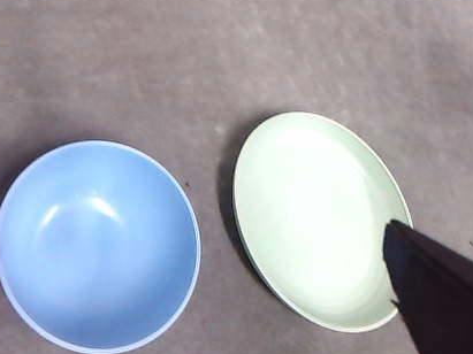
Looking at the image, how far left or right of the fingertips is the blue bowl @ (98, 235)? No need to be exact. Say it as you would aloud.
Left: seventy-one millimetres
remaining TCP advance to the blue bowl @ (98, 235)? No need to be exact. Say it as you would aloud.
Two hundred twenty-six millimetres
